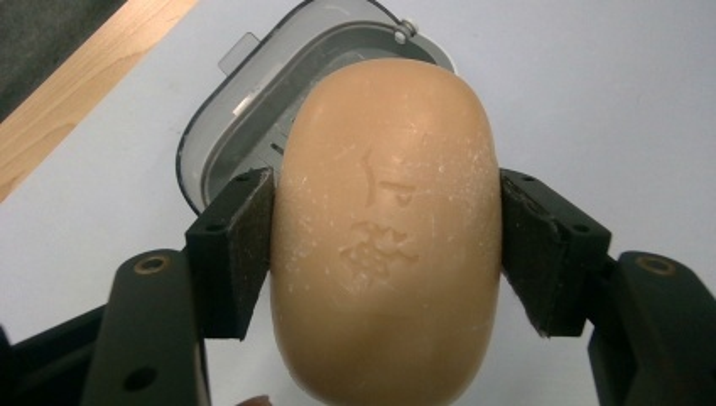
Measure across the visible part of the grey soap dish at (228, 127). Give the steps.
Real size ≈ 11.7 cm
Opposite edges: (180, 147), (401, 23)
Apparent size = √((401 - 180)² + (147 - 23)²) = 253 px
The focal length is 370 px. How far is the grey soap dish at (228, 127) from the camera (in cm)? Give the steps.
Distance from the camera = focal length · real size / apparent size = 370 · 11.7 / 253 = 17.1 cm
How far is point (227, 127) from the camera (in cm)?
17.1
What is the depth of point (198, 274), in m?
0.07
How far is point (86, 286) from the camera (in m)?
0.20
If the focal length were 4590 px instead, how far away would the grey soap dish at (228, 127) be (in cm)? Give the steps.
Distance from the camera = focal length · real size / apparent size = 4590 · 11.7 / 253 = 212.3 cm
